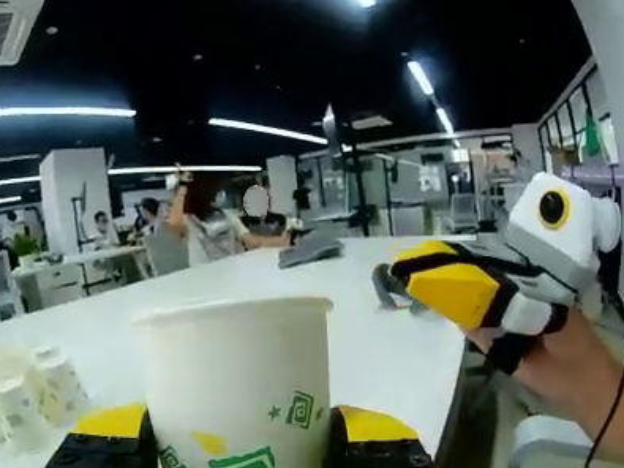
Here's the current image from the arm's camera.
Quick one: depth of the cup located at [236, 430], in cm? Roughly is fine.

Roughly 8 cm from the viewpoint.

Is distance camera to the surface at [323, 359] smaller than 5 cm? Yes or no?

no

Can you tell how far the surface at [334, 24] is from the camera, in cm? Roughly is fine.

The depth is 275 cm.

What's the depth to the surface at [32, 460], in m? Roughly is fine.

I'd say 0.21 m.

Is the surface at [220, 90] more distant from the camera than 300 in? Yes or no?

no

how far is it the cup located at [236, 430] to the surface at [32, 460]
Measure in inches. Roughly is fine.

Roughly 14 in in a straight line.

